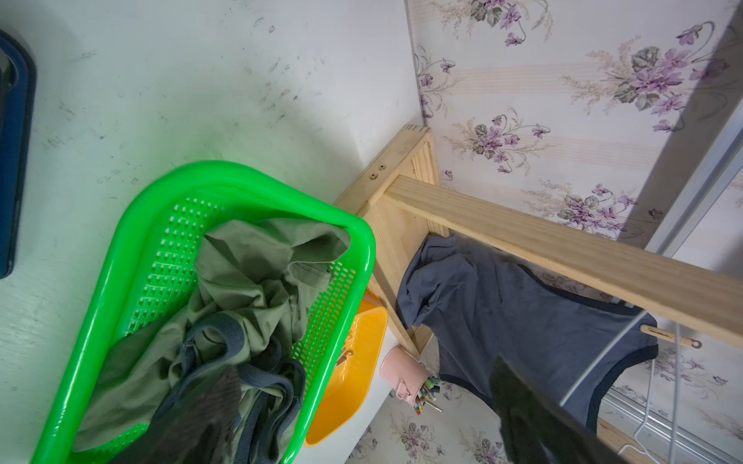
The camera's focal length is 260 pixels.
lateral gap from the jaws to the green basket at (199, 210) = left: 173 mm
axial distance tip to the green basket = 187 mm
